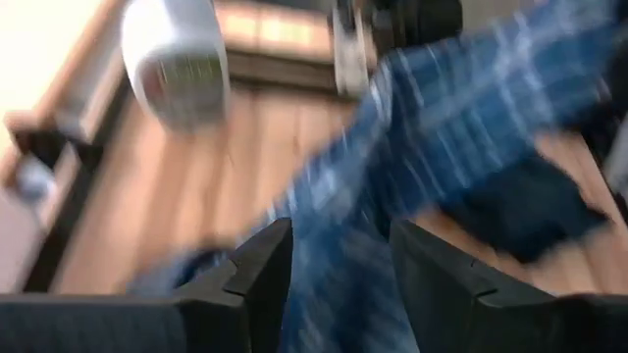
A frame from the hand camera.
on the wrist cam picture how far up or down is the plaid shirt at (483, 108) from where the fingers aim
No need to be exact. Up by 2 cm.
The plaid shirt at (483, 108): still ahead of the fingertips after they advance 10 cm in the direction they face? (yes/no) Yes.
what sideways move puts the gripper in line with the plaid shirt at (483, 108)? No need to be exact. Right by 13 cm.
